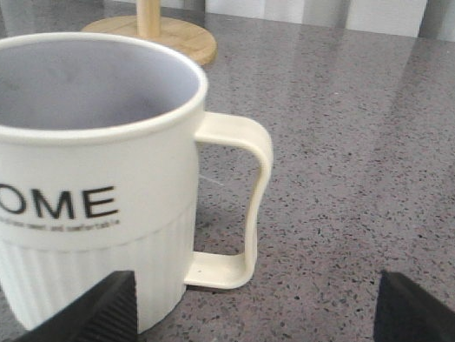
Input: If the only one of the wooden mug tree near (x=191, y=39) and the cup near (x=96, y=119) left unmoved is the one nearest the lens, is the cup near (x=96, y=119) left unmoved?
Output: Yes
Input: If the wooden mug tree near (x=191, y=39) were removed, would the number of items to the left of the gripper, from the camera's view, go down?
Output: Yes
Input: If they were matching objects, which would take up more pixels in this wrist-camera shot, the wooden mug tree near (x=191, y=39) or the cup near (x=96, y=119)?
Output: The cup
